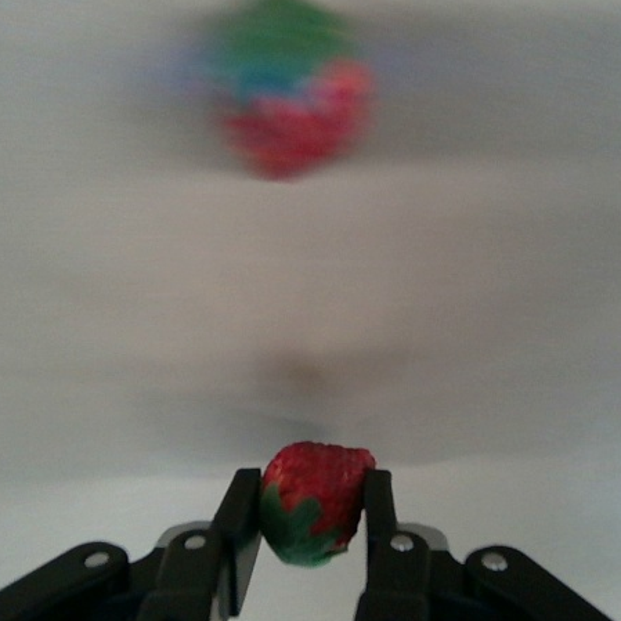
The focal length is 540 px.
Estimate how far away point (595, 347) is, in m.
0.172
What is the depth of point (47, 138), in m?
0.126
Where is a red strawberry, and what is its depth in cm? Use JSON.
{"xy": [311, 484], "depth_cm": 14.1}
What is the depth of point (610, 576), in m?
0.242
